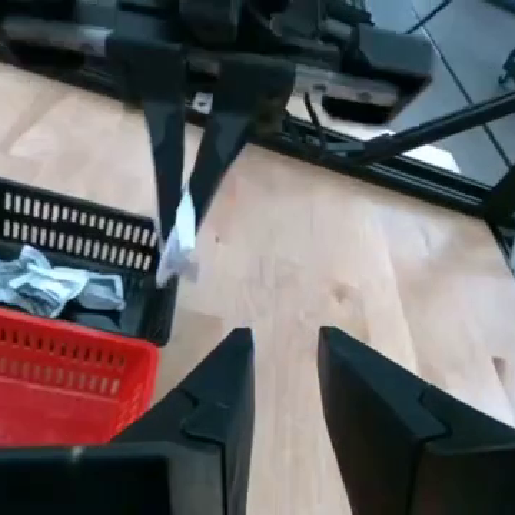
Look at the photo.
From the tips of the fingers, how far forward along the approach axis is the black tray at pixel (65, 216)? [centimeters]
24.3 centimeters

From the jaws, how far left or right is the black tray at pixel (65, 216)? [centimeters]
left by 14.3 centimeters

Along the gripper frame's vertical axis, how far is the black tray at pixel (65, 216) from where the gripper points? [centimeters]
down by 3.2 centimeters

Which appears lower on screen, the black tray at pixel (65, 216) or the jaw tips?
the jaw tips

